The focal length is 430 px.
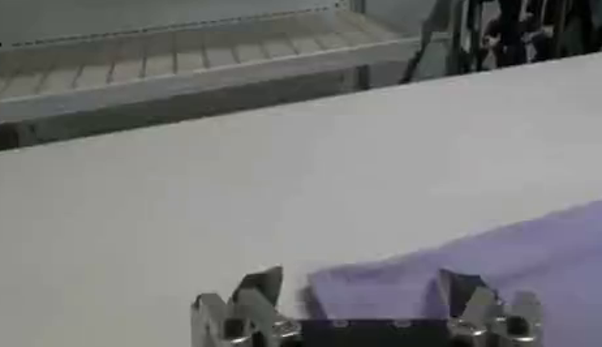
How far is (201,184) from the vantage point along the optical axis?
1.120ft

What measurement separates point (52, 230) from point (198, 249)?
0.11 m

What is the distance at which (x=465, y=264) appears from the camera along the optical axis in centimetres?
23.6

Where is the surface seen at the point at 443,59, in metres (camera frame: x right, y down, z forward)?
(0.417, -0.332, 1.225)

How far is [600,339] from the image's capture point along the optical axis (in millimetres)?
188

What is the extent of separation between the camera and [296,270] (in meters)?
0.25

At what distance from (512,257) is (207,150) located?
0.26m

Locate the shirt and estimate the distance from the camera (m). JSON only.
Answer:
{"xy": [596, 269], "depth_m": 0.224}

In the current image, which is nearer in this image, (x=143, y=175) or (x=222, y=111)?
(x=143, y=175)

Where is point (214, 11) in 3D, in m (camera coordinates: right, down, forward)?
(-0.214, -0.406, 1.096)

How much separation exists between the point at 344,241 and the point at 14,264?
206 millimetres

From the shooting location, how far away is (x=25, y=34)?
3.333ft

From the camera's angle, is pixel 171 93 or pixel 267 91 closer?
pixel 171 93

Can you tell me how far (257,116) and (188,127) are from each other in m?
0.07

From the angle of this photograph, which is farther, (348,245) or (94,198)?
(94,198)

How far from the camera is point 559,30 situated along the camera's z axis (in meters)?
1.07

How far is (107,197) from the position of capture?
0.34 metres

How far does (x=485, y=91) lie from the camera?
0.45 meters
